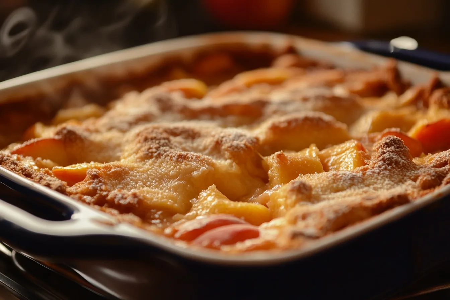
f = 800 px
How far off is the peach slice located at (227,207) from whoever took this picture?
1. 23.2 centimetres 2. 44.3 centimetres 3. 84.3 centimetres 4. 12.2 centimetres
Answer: 2
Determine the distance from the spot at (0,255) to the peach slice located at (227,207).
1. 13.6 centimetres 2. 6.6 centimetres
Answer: 1
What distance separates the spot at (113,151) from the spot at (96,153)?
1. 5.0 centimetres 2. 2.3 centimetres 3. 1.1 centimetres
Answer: 3
